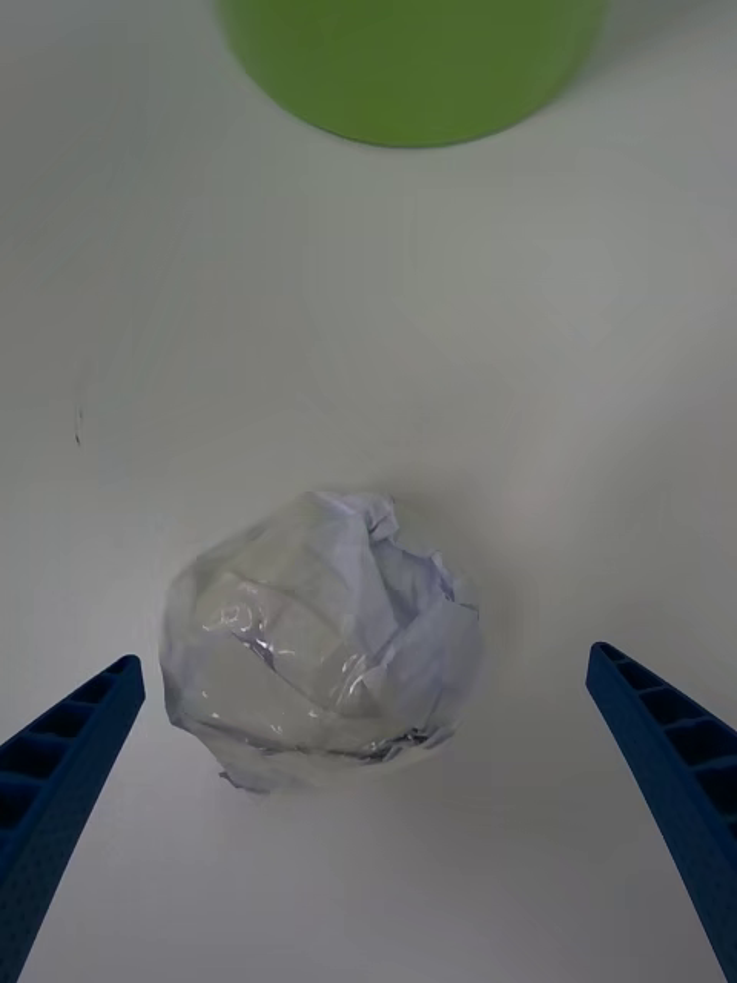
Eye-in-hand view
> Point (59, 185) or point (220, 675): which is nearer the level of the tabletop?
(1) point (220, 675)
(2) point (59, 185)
(2)
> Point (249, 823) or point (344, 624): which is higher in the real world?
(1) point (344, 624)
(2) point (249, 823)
(1)
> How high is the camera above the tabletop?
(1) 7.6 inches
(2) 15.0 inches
(1)
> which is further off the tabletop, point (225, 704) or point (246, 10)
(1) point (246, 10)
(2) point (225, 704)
(2)
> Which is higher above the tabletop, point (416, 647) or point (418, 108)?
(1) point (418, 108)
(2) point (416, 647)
(2)
